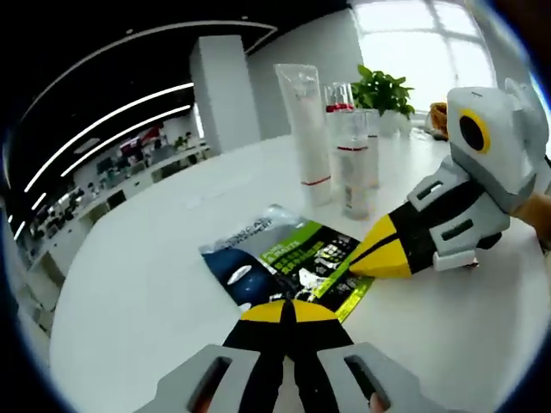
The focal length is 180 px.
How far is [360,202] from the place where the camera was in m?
0.18

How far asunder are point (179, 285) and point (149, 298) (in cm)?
4.4

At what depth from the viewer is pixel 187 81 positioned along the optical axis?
2.99m

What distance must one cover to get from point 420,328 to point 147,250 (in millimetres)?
337

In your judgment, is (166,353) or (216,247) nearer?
(166,353)

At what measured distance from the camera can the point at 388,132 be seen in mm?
654

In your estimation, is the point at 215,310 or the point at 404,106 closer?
the point at 215,310

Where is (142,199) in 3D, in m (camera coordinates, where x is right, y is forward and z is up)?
(-0.520, 0.516, 0.067)

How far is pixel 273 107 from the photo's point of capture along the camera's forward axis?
9.561 feet

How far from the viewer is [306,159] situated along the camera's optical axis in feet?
0.68

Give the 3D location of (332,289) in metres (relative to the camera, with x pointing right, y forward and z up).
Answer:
(0.036, 0.128, -0.055)

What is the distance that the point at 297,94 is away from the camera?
170 millimetres

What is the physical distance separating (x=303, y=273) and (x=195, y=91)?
3261 millimetres

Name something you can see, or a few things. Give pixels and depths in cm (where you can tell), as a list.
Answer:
- white round worktop (138, 292): 14.9 cm
- red band (317, 181)

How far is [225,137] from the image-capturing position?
2371 mm

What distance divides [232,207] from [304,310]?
9.04 inches

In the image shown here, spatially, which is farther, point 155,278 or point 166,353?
point 155,278

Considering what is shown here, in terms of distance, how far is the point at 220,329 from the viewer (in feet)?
0.37
